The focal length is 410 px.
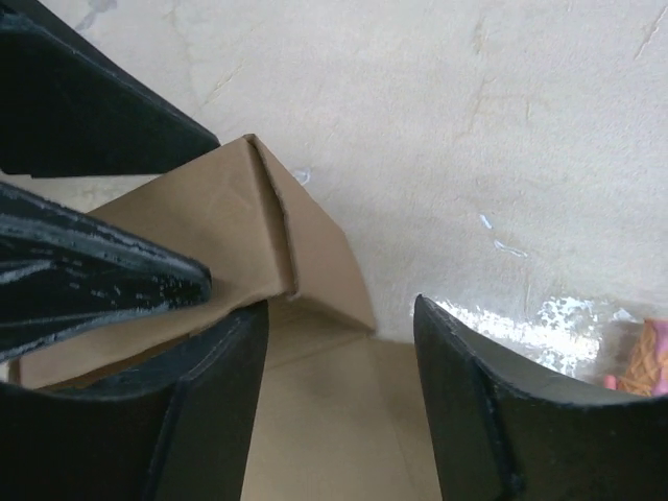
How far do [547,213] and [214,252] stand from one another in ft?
0.55

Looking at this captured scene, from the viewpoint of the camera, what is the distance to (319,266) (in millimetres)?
154

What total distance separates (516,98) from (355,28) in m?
0.11

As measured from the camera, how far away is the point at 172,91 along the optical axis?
11.47 inches

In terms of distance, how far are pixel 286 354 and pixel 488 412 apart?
16.5 centimetres

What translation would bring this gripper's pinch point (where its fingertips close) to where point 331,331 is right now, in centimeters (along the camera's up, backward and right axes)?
(-2.2, -7.3, -0.5)

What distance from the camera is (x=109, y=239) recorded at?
0.09 meters

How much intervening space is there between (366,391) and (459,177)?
12.5cm

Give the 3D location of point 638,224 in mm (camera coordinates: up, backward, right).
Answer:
(16, -199, 145)

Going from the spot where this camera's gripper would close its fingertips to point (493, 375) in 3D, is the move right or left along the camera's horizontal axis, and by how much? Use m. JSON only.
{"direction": "right", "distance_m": 0.030}

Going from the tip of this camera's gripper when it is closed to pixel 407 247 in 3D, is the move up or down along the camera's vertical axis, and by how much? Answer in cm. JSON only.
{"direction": "up", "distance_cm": 2.3}

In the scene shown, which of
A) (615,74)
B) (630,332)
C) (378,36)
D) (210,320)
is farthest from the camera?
(378,36)

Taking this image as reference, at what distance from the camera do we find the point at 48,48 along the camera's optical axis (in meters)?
0.12

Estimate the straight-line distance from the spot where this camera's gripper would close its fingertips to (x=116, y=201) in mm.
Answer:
90

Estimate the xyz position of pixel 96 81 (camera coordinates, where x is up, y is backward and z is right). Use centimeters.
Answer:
(5.3, -12.4, -7.5)

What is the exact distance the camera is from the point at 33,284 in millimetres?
91

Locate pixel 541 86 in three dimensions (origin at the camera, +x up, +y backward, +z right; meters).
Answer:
(0.095, -0.227, 0.111)

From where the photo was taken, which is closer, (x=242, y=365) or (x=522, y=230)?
(x=242, y=365)

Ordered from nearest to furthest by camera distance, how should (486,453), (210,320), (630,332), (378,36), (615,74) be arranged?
(486,453) → (210,320) → (630,332) → (615,74) → (378,36)

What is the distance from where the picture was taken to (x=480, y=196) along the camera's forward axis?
0.723ft

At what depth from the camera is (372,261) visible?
22.7cm

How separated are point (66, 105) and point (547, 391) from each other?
151 millimetres

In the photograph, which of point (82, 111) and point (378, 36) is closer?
point (82, 111)

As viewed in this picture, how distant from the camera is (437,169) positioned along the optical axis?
9.05 inches

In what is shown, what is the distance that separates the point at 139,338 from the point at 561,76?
0.24 metres

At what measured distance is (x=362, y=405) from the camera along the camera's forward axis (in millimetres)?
209

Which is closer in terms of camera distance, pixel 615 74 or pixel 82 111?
pixel 82 111
